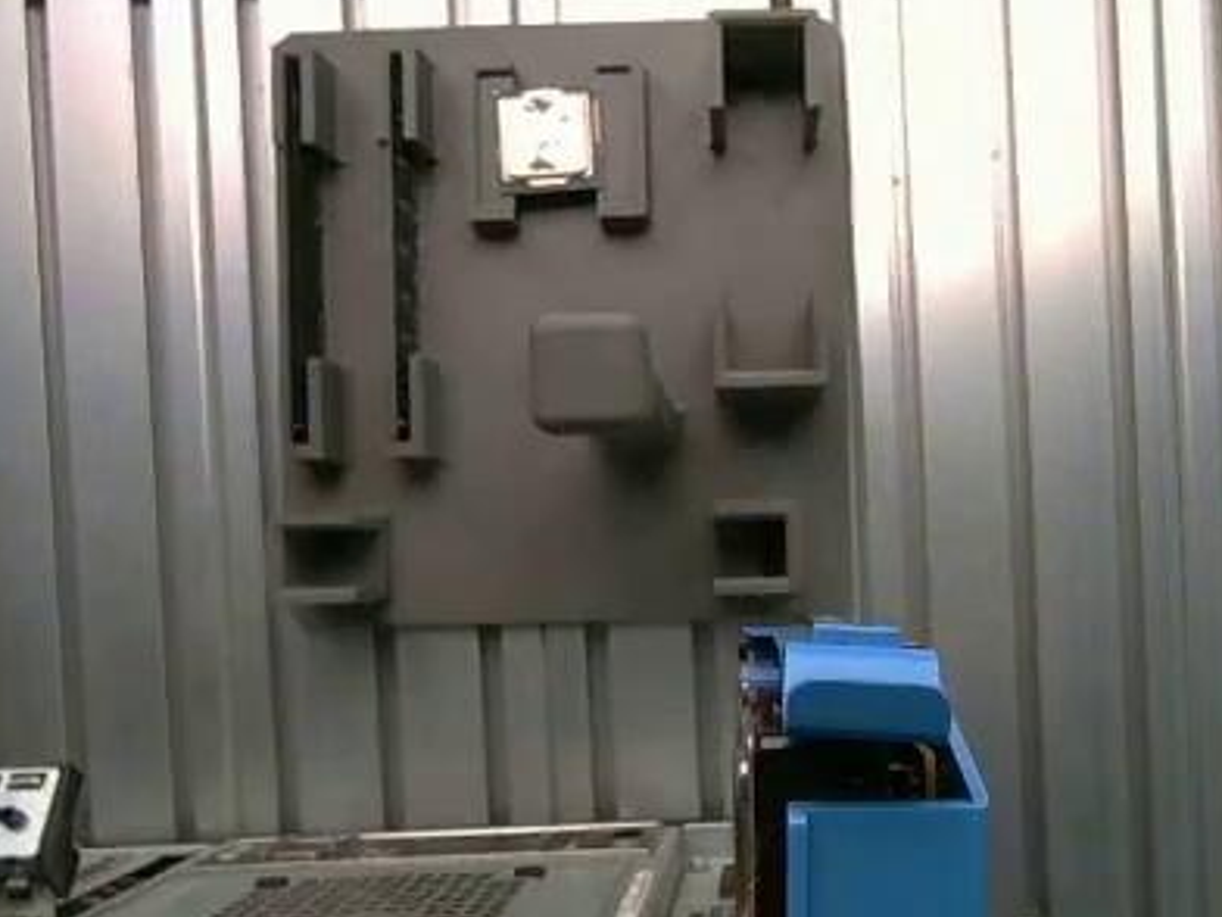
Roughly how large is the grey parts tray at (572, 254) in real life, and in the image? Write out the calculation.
Real size: about 21.4 cm
Edges: (558, 30), (572, 620)
Apparent size = sqrt((572 - 558)^2 + (620 - 30)^2) = 590 px
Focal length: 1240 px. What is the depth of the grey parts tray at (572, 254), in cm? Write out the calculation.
Depth = focal length * real size / apparent size = 1240 * 21.4 / 590 = 45.0 cm
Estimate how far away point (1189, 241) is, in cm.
45.6
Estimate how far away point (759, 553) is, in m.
0.429
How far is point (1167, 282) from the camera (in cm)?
45.6
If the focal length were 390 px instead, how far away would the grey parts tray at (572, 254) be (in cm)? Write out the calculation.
Depth = focal length * real size / apparent size = 390 * 21.4 / 590 = 14.1 cm
